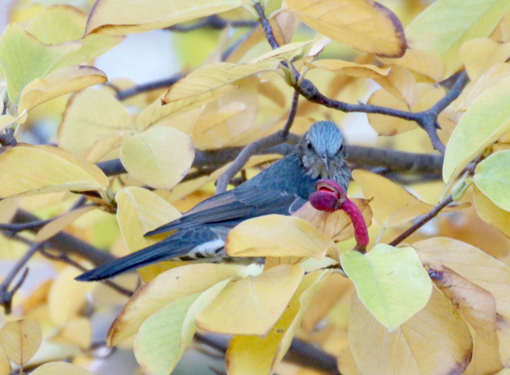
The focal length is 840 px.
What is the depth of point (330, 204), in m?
0.513
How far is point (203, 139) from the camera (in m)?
0.726
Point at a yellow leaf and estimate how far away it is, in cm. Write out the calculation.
Pixel: (211, 85)
Edges: (136, 120), (307, 42)
Span in pixels = sqrt((307 - 136)**2 + (120 - 42)**2) = 188 px
Physical span ~ 12.5 cm
Depth = focal length * physical span / span in pixels = 840 * 12.5 / 188 = 55.9 cm
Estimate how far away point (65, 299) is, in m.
0.768
